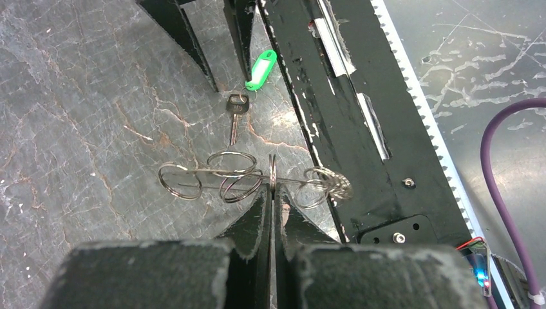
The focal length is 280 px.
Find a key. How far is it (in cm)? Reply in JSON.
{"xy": [236, 116], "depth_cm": 28.2}
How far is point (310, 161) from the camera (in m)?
0.276
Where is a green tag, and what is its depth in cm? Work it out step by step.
Position in the image: (261, 67)
Opposite edges: (249, 90), (272, 49)
Apparent size = √((272 − 249)² + (90 − 49)²) = 47 px
Physical size ≈ 5.0 cm
Depth = focal length × physical size / apparent size = 280 × 5.0 / 47 = 29.8 cm
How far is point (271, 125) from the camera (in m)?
0.282
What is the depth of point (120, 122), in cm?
28.2
